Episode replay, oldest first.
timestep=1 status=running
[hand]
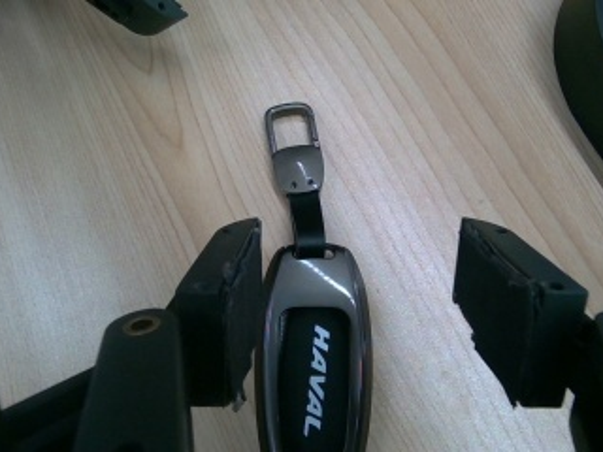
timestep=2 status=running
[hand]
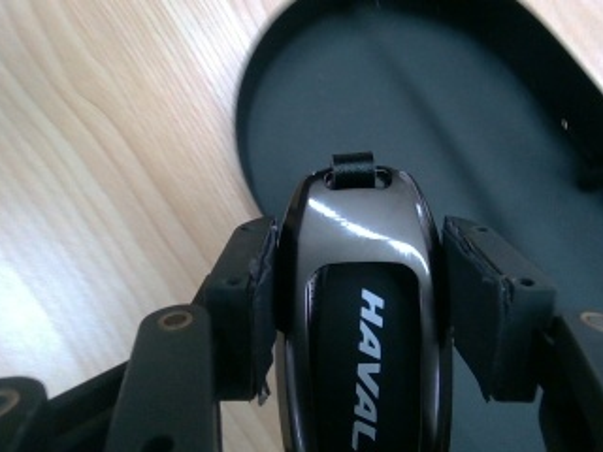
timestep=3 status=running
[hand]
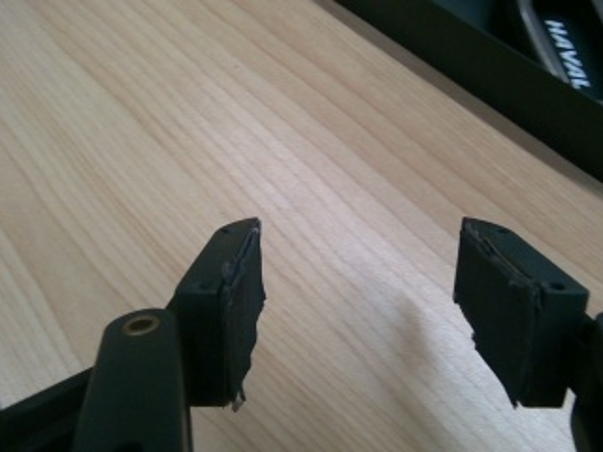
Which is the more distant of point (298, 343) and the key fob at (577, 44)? the key fob at (577, 44)
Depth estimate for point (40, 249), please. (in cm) 16.0 centimetres
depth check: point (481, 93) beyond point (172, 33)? no
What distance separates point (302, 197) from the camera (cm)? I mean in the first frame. 16.2 centimetres
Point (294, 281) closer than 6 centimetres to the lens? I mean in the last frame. no
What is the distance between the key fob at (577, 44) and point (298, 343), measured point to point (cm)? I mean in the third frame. 16.5 centimetres
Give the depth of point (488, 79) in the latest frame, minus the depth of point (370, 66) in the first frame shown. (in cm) -2.8 centimetres
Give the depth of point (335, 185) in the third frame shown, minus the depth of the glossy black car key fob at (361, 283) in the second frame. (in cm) 7.2 centimetres
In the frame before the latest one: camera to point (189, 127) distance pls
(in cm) 20.7 centimetres
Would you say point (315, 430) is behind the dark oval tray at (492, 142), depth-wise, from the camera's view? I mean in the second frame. no
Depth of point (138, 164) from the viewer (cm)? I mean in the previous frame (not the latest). 20.6 centimetres
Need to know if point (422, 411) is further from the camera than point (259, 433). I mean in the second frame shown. no
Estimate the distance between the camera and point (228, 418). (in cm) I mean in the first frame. 15.4 centimetres
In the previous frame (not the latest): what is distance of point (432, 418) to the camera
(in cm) 8.3 centimetres
